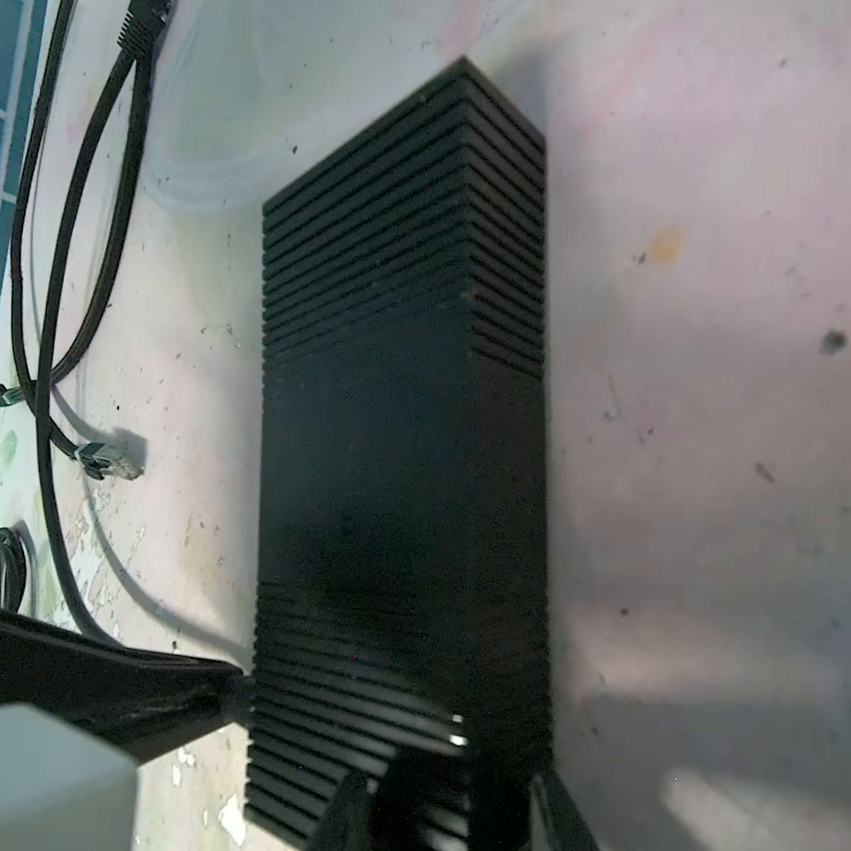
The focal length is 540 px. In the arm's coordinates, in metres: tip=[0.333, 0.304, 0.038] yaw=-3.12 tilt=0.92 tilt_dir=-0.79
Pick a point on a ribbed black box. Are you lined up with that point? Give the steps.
Ribbed black box: pixel (399, 654)
Going straight down, the gripper lands at: (435, 800)
Gap right in the picture: about -0.008 m
Gap up in the picture: about 0.022 m
Picture right, in the arm's axes = (cos(yaw), sin(yaw)) = (cos(-3.12), sin(-3.12)) = (-1.000, -0.022)
Picture up, in the arm's axes = (-sin(yaw), cos(yaw)) = (0.022, -1.000)
Move = gap right * picture right + gap up * picture up = -0.008 * (-1.000, -0.022) + 0.022 * (0.022, -1.000) = (0.008, -0.022) m
New position = tip + move = (0.333, 0.304) + (0.008, -0.022) = (0.341, 0.282) m
Length of the move = sqrt(0.008^2 + (-0.022)^2) = 0.023 m
Lined up (within 0.02 m)? 0.023 >= 0.02, so no
